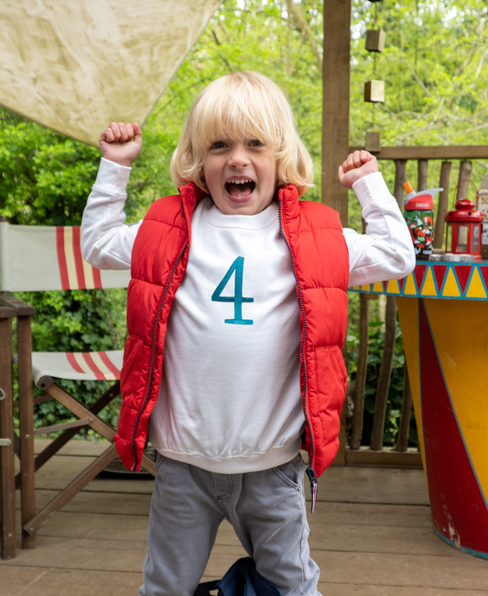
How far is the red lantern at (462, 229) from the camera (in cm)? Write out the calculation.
Endpoints: (464, 198), (461, 254)
Physical size ≈ 17.1 cm
Apparent size = sqrt((464 - 461)^2 + (254 - 198)^2) = 56 px
Focal length ≈ 620 px
Distance = focal length * physical size / apparent size = 620 * 17.1 / 56 = 189.3 cm
